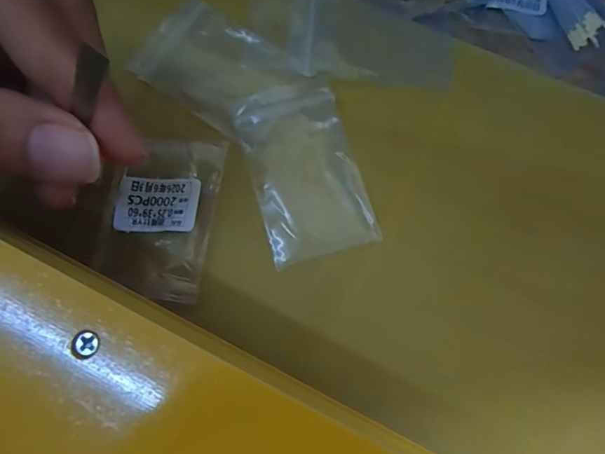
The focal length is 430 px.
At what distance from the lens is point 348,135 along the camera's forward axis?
0.157 metres

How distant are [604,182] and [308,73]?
0.115m

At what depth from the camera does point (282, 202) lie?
154 millimetres

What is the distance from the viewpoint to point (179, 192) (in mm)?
154

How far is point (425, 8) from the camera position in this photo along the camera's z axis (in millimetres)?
177

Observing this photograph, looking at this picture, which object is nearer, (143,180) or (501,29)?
(143,180)

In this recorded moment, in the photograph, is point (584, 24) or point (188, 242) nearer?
point (188, 242)

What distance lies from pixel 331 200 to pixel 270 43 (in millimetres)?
70

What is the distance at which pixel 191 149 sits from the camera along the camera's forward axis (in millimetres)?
160

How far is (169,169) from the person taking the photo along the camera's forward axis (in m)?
0.158

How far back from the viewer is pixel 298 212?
6.06 inches

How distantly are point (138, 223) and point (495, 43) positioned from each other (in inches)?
6.21

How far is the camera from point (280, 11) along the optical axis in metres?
0.172

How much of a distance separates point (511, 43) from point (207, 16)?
0.411 ft

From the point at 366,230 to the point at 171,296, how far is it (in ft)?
0.230

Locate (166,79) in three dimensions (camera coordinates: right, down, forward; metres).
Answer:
(-0.054, -0.059, 0.170)

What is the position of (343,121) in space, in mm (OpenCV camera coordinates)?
(15, -39, 158)

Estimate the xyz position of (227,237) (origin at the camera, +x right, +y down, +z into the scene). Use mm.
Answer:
(-26, 4, 151)

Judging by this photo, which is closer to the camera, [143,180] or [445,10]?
[143,180]

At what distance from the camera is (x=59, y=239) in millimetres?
154

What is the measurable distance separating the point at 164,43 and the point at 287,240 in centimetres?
9.7
